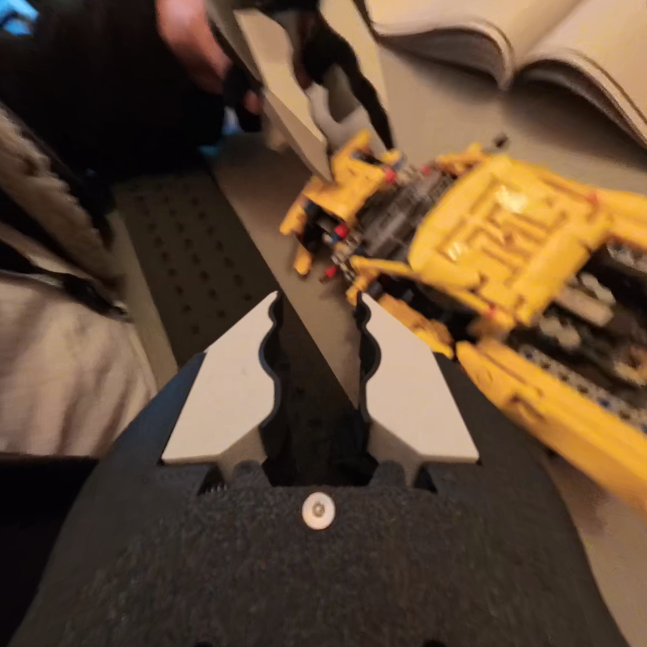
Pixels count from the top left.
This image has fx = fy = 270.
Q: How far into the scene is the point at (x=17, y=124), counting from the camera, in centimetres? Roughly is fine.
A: About 22 centimetres.
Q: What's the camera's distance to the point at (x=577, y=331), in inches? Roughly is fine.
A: About 5 inches.
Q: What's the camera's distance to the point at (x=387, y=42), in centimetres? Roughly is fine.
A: About 26 centimetres.
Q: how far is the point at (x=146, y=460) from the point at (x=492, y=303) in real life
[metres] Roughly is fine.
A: About 0.13 metres.
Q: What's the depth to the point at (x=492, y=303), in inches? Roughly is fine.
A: About 5 inches.
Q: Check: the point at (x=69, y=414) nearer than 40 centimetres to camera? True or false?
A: True.
